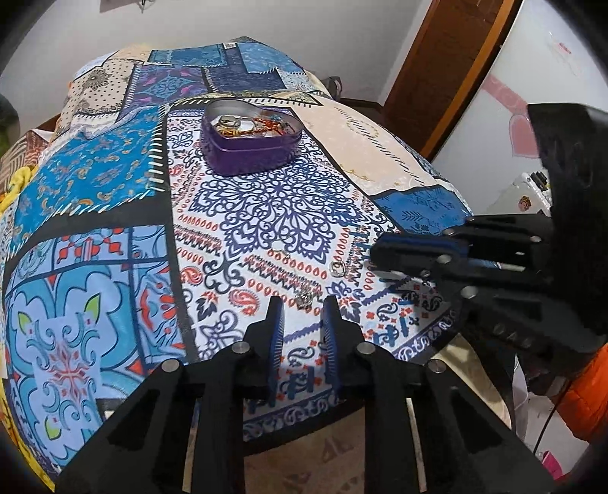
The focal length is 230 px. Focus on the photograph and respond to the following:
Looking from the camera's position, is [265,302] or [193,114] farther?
[193,114]

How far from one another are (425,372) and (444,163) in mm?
1296

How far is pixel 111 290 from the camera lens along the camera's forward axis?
0.337 feet

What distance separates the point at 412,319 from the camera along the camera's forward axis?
126 millimetres

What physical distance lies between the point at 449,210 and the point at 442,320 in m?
0.151

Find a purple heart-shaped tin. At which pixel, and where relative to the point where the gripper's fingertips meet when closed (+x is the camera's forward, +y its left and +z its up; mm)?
(249, 145), offset (36, 43, 112)

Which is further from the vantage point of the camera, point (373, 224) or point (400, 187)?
point (400, 187)

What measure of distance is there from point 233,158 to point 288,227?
2.79 inches

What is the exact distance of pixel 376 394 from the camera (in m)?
0.055

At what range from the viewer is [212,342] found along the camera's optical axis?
11.0 cm

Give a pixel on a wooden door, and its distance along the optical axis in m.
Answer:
(448, 68), 1.148 m

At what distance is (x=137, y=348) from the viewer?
0.094 meters

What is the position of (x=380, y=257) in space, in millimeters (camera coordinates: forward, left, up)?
(142, -48, -8)

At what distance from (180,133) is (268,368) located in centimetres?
24.1

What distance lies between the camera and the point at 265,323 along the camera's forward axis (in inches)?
3.62

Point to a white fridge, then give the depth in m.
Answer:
(481, 139), 0.789 m

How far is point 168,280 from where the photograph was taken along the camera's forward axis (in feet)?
0.415

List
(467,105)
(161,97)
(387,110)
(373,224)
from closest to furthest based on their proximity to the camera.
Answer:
(373,224)
(161,97)
(467,105)
(387,110)

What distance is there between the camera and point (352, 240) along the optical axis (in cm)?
16.4

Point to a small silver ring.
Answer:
(336,269)

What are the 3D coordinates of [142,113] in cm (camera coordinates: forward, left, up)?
(25.7, 25.4, 20.5)
